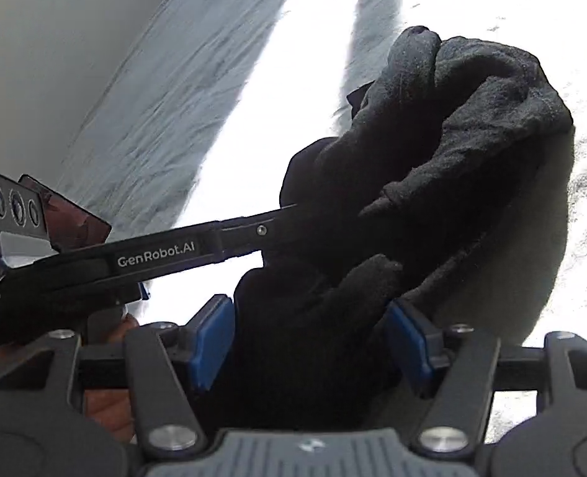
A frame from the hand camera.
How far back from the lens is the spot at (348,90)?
35.5 centimeters.
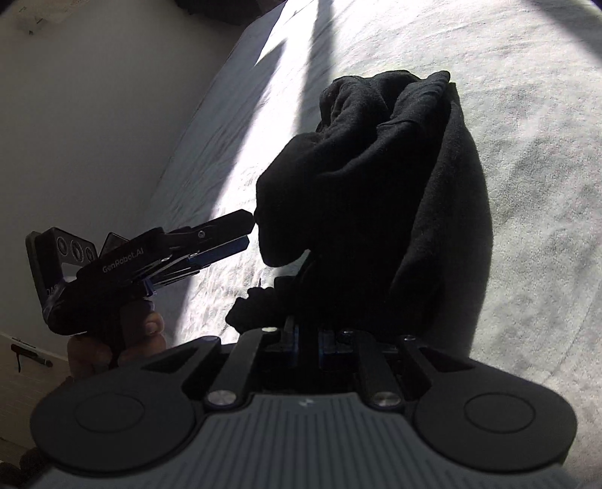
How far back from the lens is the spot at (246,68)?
65.1 centimeters.
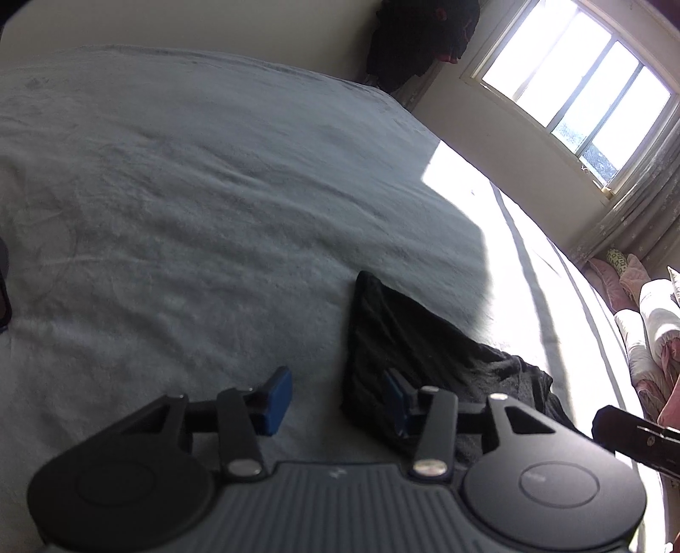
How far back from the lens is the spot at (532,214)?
195.5 centimeters.
